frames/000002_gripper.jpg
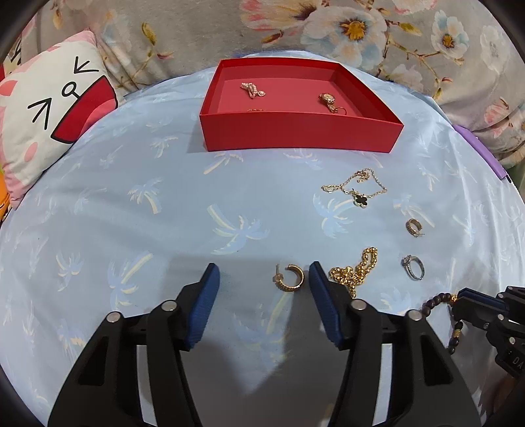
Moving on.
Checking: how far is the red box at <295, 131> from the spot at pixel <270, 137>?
27 millimeters
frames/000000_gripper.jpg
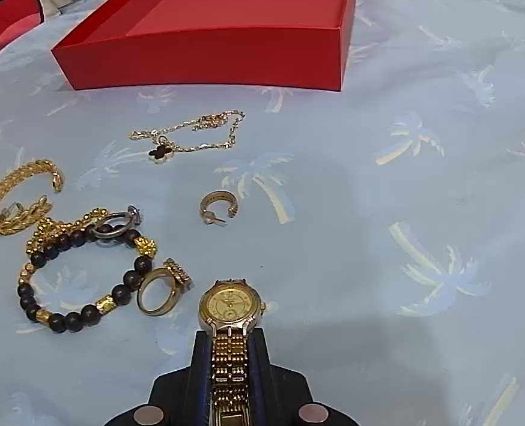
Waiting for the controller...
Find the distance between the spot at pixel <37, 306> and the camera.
138 millimeters
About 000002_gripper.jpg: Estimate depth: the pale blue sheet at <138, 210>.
159 millimeters
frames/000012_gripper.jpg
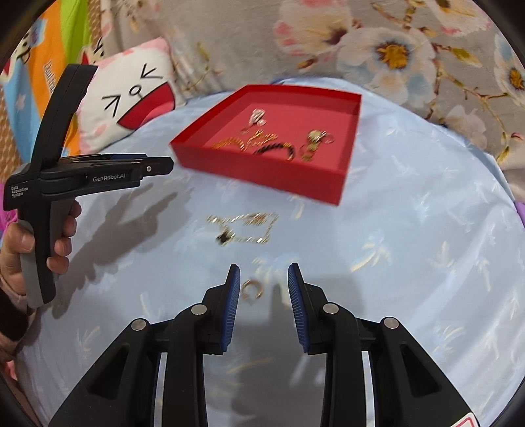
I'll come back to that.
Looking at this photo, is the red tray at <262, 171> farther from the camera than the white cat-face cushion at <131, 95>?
no
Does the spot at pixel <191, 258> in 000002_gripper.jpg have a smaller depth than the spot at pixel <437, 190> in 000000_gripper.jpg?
yes
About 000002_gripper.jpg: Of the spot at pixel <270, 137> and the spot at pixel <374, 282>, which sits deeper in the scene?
the spot at pixel <270, 137>
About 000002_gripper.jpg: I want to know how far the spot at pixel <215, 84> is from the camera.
252 millimeters
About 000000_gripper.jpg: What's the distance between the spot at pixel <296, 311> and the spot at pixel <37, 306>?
112 millimeters
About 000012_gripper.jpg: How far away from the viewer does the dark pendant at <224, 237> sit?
197 millimeters
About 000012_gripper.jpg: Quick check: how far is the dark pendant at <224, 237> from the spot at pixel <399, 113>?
390 millimeters
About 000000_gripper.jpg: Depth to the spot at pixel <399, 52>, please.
277 millimeters
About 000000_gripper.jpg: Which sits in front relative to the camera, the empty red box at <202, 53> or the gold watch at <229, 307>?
the gold watch
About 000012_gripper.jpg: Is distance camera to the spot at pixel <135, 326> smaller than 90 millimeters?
yes
